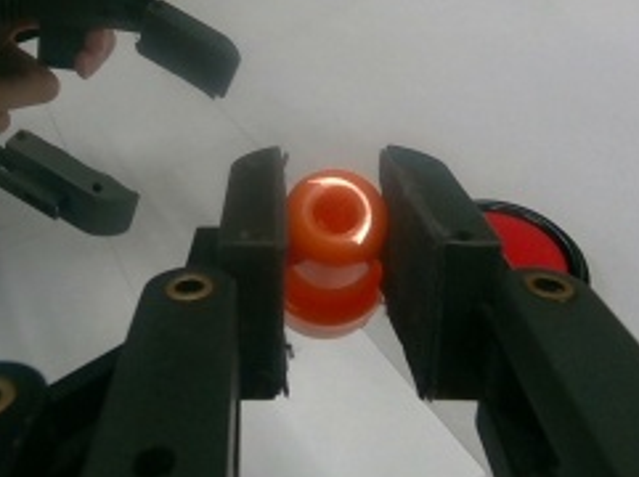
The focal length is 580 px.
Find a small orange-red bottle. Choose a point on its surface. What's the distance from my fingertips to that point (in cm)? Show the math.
Where the fingertips would meet: pixel (328, 197), depth ≈ 11.2 cm
Small orange-red bottle: pixel (335, 205), depth ≈ 9.7 cm
Ahead = object depth − fingertip depth = 9.7 − 11.2 = -1.5 cm
Right of the fingertips ≈ 0.0 cm
Down from the fingertips ≈ 0.1 cm
Total distance = √(ahead² + right² + down²) = √((-1.5)² + 0.0² + 0.1²) = 1.5 cm
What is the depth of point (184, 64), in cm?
22.2
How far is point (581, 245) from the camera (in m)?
0.231
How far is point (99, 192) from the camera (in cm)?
16.2
